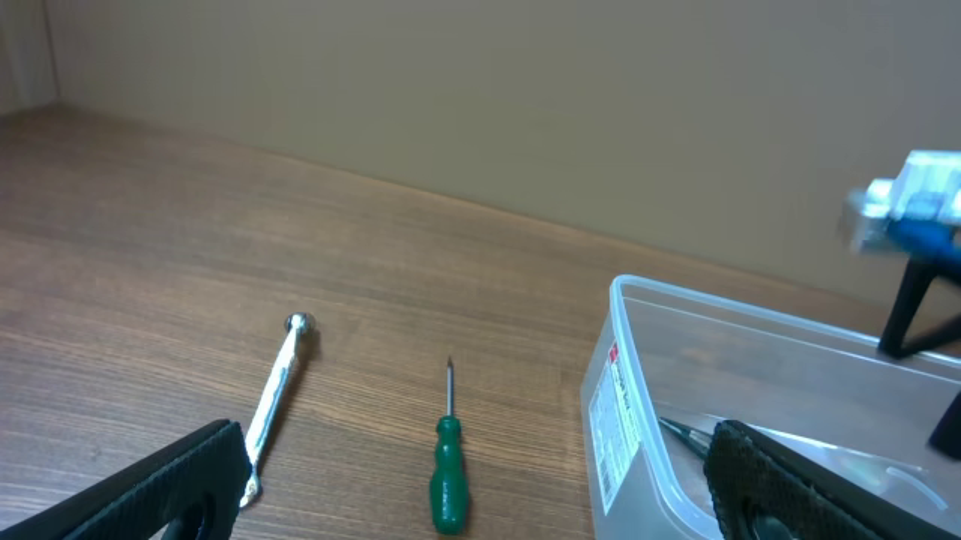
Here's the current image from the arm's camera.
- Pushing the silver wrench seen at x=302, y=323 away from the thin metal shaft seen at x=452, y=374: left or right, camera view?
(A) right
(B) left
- (B) left
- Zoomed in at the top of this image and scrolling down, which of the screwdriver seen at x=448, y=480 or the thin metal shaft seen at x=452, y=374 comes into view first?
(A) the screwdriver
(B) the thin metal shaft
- (B) the thin metal shaft
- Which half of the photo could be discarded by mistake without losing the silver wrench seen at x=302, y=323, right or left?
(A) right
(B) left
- (A) right
